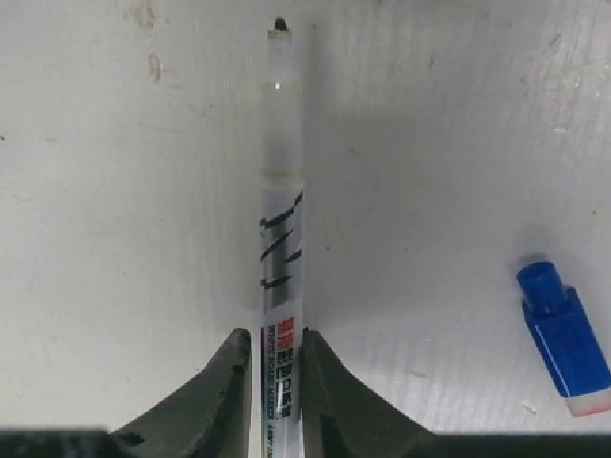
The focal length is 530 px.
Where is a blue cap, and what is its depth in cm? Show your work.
Position in the image: (556, 317)
Edges: (531, 265), (590, 393)
Size in the image = √((590 - 531)² + (393 - 265)²) = 141 px
Actual size ≈ 3.4 cm
Distance = focal length × actual size / size in the image = 530 × 3.4 / 141 = 12.8 cm
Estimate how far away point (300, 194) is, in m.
0.132
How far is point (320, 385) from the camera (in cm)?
10.3
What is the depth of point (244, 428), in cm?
12.4
